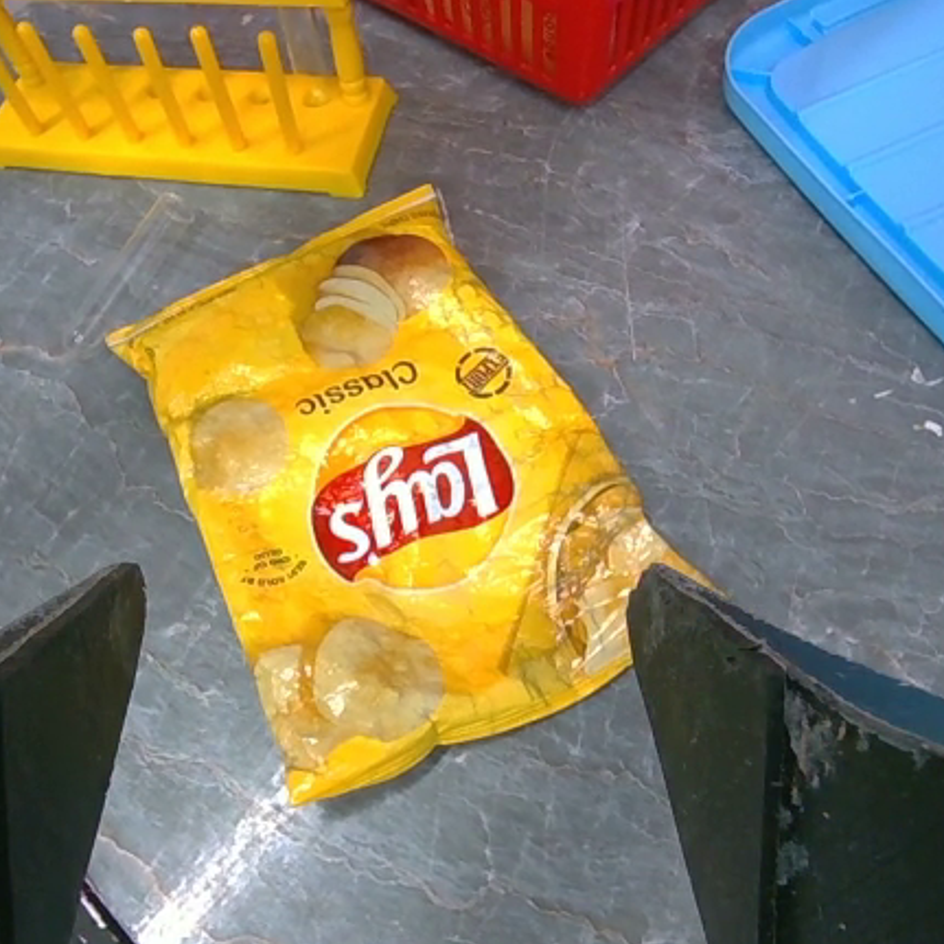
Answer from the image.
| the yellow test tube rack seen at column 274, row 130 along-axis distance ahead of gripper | 0.361 m |
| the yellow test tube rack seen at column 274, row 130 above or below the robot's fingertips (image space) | above |
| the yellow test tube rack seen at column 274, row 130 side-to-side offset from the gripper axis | 0.058 m to the left |
